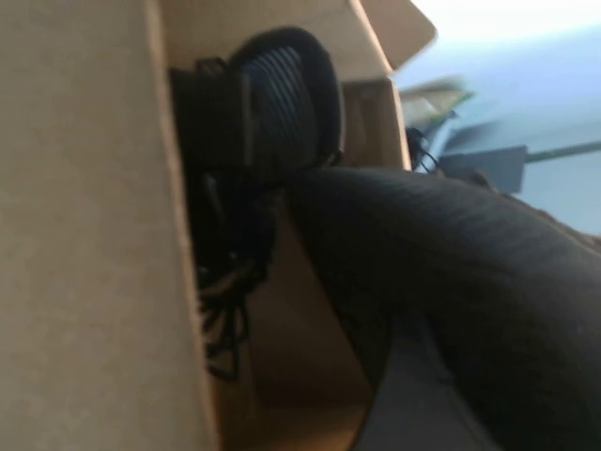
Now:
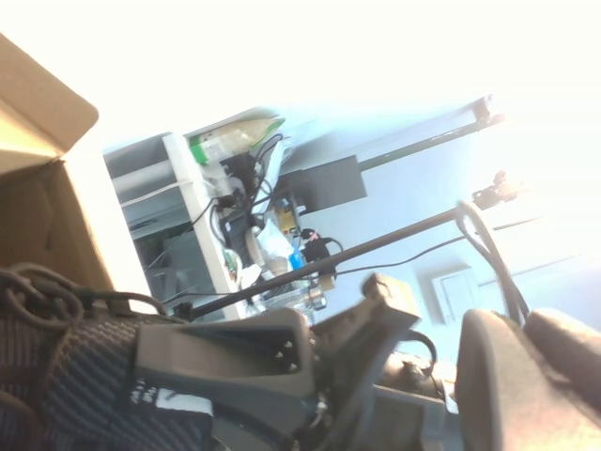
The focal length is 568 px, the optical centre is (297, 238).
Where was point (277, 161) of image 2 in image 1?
[440, 139]
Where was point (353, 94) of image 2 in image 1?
[551, 76]
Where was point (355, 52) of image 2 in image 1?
[582, 26]
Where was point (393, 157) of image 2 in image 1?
[560, 155]
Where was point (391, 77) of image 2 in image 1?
out of view
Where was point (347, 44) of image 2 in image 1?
[578, 15]
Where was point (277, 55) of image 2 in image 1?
[501, 18]
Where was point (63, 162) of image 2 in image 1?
[391, 80]
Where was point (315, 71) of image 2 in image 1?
[528, 43]
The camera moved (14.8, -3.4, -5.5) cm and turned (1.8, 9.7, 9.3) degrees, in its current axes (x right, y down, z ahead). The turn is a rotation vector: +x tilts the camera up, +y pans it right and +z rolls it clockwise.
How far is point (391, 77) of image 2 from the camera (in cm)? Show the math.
Match in image 1: out of view, so can't triangulate
Estimated depth ≈ 146.0 cm
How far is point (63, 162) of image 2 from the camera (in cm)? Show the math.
Match in image 1: (391, 80)
Lens distortion: small
With the camera's turn undone = (391, 80) rotated by (-1.8, -9.7, -9.3) degrees = (269, 95)
Parallax in x = 269 - 63 = 206 px
Pixels from centre = 269 - 297 = -28 px
Depth = (focal length * move right - pixels from centre * move ahead) / parallax = (568 * 14.8 - (-28) * (-5.5)) / 206 = (8406.4 - 154) / 206 = 8252.4 / 206 = 40.1 cm
